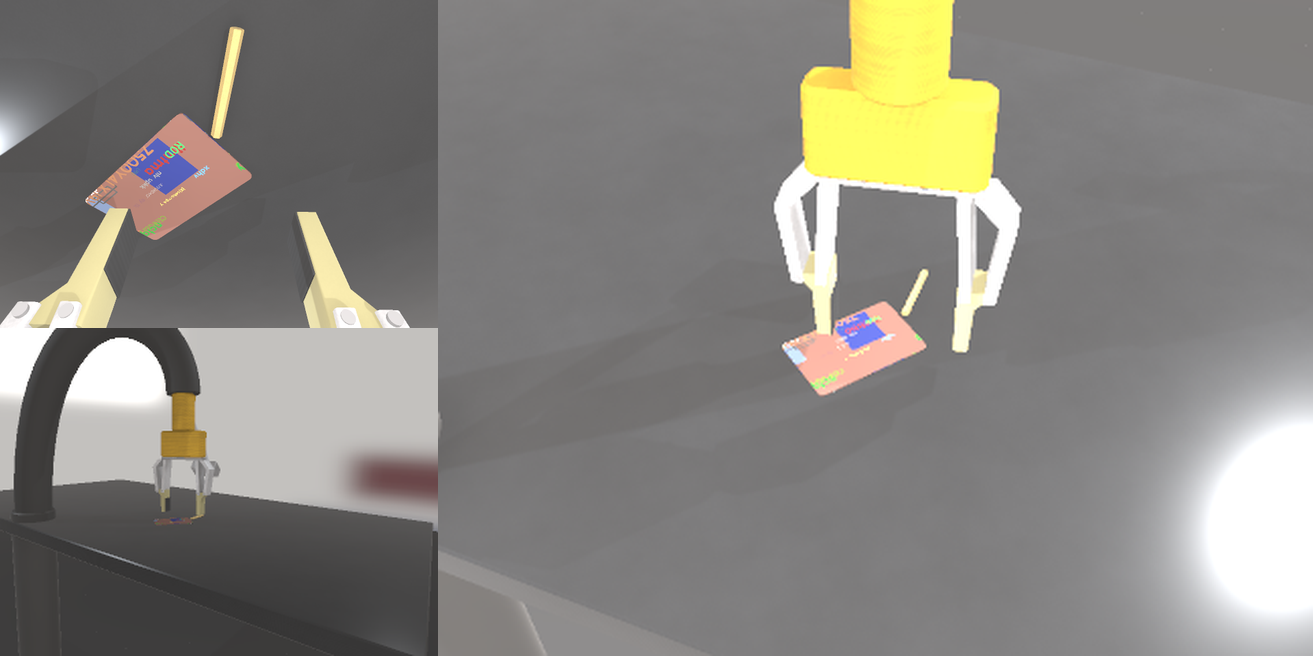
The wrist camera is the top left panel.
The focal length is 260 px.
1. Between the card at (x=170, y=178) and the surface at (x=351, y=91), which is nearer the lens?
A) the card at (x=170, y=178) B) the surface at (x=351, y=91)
B
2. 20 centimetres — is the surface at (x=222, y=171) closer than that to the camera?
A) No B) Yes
B
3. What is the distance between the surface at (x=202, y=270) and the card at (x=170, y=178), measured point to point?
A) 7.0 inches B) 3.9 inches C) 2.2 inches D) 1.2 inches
B
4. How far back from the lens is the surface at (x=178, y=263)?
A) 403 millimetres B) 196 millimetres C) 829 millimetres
B
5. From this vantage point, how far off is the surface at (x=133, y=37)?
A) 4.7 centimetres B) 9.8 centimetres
B
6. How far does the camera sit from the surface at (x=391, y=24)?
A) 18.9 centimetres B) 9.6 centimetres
B
